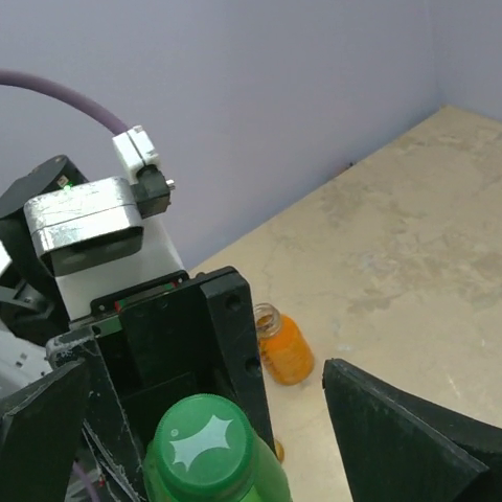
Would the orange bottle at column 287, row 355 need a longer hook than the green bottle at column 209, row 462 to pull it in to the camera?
Yes
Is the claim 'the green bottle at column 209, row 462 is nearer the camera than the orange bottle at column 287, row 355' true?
Yes
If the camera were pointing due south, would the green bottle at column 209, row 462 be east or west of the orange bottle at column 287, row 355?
East
